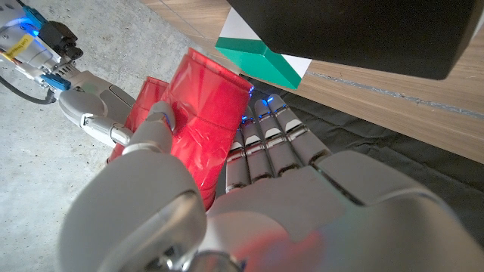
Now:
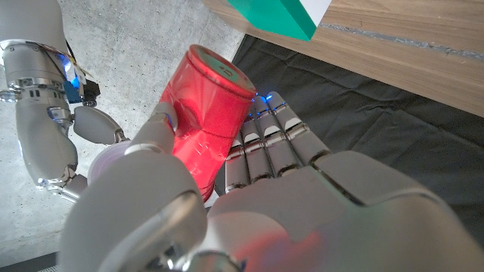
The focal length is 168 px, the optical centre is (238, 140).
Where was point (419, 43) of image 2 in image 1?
[392, 93]
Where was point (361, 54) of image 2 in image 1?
[345, 98]
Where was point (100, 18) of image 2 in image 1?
[105, 60]
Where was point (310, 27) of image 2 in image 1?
[295, 78]
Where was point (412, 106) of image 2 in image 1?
[396, 143]
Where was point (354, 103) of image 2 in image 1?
[343, 140]
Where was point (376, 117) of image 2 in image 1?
[365, 153]
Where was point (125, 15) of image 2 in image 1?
[128, 57]
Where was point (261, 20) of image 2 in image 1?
[252, 70]
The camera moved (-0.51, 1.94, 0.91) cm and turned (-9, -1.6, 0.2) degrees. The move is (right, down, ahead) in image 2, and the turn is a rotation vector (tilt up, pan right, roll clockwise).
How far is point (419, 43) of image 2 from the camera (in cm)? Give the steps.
Same point in image 1: (392, 93)
Lens distortion: small, but non-square pixels can throw off triangulation
Estimated depth ≈ 28.8 cm
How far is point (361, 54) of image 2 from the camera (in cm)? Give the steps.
Same point in image 1: (345, 98)
Lens distortion: small, but non-square pixels can throw off triangulation
Estimated depth ≈ 43.4 cm
